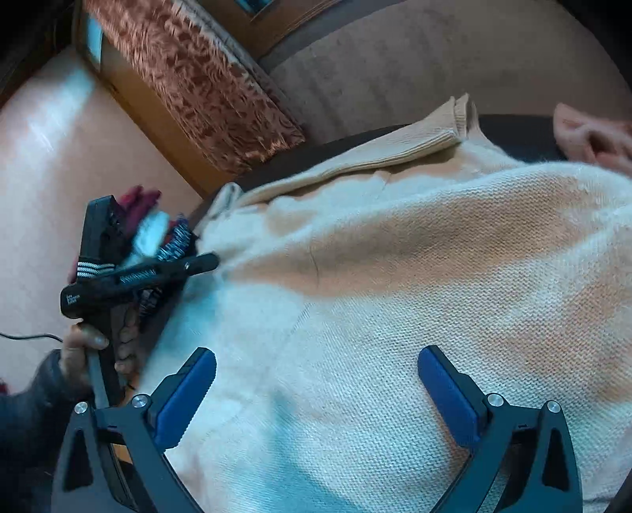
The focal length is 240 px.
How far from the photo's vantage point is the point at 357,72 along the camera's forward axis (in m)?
0.463

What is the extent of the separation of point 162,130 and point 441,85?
1685 millimetres

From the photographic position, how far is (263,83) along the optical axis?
1.672 feet

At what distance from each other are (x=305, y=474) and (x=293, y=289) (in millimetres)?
149

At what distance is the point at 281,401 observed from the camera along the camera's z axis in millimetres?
147

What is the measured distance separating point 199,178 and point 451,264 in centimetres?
175.7

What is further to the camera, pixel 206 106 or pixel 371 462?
pixel 206 106

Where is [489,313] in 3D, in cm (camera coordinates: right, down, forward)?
(9.3, 2.3, 10.4)

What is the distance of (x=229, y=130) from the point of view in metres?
0.665

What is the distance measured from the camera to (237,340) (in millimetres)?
213

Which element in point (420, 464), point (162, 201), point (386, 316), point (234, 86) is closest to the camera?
point (420, 464)

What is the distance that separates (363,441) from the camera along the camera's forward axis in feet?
0.332

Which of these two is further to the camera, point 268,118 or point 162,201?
point 162,201

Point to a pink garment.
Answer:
[593, 138]

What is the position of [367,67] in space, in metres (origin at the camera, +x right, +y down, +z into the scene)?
(0.131, -0.505, 0.439)

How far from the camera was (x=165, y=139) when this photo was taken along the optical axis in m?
1.311

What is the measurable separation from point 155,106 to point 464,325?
1.847 metres

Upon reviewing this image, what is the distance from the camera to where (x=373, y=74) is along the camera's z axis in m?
0.454
